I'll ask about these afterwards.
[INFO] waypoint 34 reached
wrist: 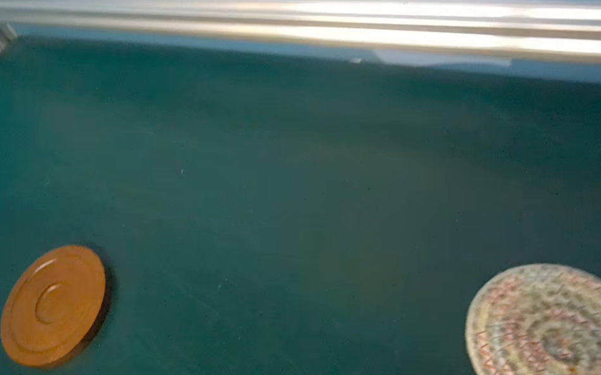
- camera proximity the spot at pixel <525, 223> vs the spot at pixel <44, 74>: The spot at pixel <525, 223>
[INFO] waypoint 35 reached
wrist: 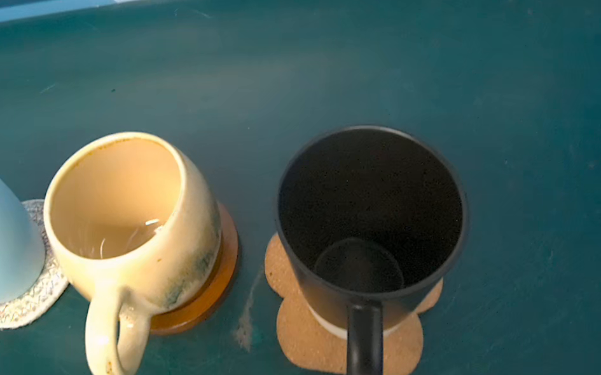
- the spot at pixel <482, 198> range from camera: 0.333 m
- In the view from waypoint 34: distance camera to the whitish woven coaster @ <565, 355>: 0.297 m
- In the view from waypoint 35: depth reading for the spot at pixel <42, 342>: 0.283 m
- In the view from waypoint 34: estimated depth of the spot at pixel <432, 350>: 0.314 m
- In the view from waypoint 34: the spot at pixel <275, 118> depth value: 0.463 m
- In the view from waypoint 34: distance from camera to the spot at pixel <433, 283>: 0.339 m
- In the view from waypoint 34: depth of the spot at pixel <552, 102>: 0.410 m
